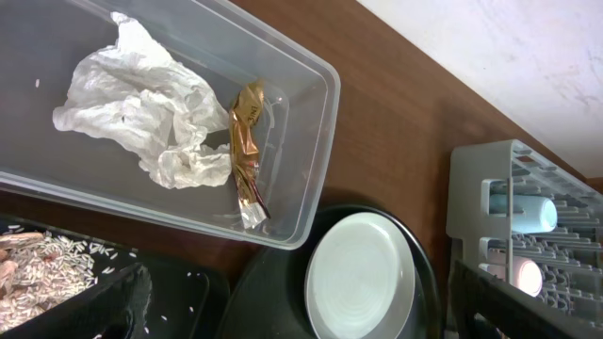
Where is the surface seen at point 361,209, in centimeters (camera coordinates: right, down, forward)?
(8.2, 5.4, 42.2)

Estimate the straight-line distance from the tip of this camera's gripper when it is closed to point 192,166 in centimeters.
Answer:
22.7

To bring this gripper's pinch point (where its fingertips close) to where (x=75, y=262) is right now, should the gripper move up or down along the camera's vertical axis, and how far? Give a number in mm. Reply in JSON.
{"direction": "down", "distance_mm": 47}

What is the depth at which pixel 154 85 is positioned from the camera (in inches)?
11.84

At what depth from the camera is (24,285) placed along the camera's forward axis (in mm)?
242

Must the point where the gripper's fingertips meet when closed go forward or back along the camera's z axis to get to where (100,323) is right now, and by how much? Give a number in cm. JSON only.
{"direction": "back", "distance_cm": 2.3}

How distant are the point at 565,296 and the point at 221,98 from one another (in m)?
0.864

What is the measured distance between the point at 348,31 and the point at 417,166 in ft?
0.819

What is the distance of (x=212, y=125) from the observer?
330 millimetres

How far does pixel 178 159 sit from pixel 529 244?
0.721m

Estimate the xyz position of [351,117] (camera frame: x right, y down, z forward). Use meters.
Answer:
(0.074, -0.080, 0.459)

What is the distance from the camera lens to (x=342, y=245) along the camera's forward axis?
16.18 inches

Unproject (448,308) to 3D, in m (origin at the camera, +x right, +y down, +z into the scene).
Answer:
(0.246, 0.231, 0.507)

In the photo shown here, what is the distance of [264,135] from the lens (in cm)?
37.4

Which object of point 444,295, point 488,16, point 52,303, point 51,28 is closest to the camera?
point 52,303

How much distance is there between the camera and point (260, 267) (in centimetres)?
35.2

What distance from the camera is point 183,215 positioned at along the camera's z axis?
12.19 inches

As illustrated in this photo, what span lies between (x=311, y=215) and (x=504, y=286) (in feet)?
0.682

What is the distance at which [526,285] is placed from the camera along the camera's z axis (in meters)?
0.453

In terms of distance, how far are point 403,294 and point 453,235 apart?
0.499 feet

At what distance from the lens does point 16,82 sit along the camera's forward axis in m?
0.257

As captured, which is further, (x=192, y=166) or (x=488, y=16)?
(x=488, y=16)

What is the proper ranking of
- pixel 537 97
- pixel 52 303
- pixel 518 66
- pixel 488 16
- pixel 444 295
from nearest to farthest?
1. pixel 52 303
2. pixel 488 16
3. pixel 444 295
4. pixel 518 66
5. pixel 537 97

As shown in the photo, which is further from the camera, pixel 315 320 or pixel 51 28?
pixel 315 320

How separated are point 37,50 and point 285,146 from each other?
0.248 m

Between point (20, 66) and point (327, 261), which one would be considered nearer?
point (20, 66)

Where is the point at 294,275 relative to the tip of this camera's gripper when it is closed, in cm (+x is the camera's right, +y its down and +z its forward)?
(-0.8, 9.5, 27.8)
